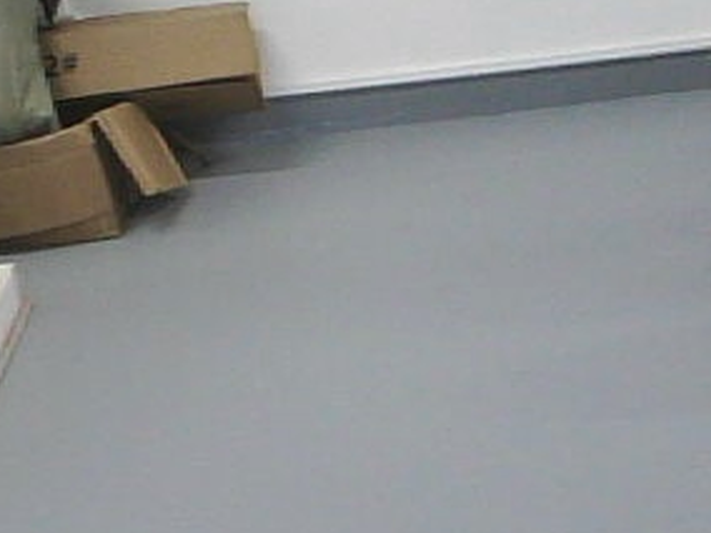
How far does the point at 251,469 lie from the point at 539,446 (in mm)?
419

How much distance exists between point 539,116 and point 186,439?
1.55 m

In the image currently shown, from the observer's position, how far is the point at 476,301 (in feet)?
7.30

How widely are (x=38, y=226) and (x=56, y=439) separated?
0.81m

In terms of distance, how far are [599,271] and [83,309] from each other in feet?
3.18

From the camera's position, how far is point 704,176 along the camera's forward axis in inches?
104.38

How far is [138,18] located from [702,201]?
129.8 centimetres

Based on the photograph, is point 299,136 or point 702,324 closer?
point 702,324

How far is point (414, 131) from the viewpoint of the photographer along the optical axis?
122.39 inches

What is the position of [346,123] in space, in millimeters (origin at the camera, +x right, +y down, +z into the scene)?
(-23, -359, 3162)

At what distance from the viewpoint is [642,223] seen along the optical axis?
96.79 inches

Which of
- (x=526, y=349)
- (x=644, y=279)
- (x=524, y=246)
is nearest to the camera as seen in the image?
(x=526, y=349)

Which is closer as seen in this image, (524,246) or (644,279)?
(644,279)

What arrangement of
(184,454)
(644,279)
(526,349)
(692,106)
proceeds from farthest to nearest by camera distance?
(692,106)
(644,279)
(526,349)
(184,454)

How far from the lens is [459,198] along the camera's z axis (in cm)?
267.3

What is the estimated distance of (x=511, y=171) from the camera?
109.96 inches

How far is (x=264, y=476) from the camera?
177.4 cm

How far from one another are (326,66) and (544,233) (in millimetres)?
885

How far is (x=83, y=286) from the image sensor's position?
96.70 inches

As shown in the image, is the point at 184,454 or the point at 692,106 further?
the point at 692,106

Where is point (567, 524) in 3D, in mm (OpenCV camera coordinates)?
(275, 336, 1608)

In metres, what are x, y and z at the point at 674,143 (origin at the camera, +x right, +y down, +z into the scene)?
(0.711, -0.272, 2.832)

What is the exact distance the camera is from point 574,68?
3119 mm
